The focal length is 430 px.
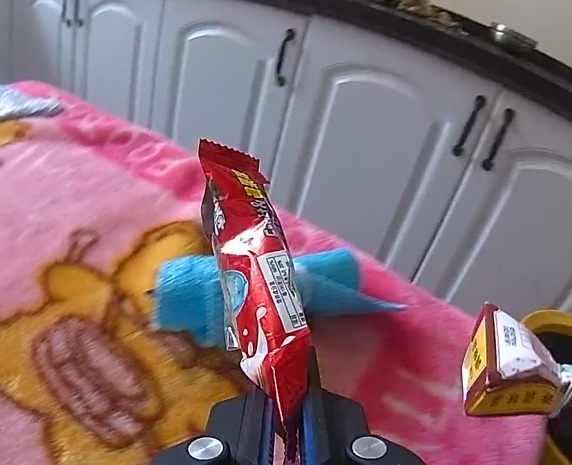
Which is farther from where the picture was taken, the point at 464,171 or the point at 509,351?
the point at 464,171

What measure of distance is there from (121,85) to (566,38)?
50.79 inches

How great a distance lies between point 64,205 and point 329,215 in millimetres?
692

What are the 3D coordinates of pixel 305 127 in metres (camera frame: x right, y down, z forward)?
(0.042, -0.226, 0.897)

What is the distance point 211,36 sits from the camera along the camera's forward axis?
90.6 centimetres

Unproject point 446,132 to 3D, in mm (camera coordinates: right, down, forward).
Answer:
(301, -192, 748)

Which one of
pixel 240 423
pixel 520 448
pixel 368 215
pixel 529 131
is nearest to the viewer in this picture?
pixel 240 423

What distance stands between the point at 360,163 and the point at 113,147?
553mm

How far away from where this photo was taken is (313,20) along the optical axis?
777mm

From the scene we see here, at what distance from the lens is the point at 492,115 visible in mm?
685

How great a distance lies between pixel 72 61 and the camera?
3.851ft

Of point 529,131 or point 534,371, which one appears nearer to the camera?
point 534,371

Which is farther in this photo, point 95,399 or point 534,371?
point 95,399

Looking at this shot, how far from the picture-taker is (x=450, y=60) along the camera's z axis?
0.684 metres

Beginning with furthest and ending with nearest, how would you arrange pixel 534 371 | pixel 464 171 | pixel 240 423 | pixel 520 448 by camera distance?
1. pixel 464 171
2. pixel 520 448
3. pixel 534 371
4. pixel 240 423

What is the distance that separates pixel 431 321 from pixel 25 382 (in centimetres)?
28.9

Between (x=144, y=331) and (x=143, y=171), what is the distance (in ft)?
0.670

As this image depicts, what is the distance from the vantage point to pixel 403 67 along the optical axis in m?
0.734

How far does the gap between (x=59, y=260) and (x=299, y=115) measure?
0.691 metres

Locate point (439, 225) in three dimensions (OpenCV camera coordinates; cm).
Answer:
(31.6, -1.8, 83.7)

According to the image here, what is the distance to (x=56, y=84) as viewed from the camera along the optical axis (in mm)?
1259

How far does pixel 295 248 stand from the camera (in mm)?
360

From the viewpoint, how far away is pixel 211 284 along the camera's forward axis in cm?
21.8
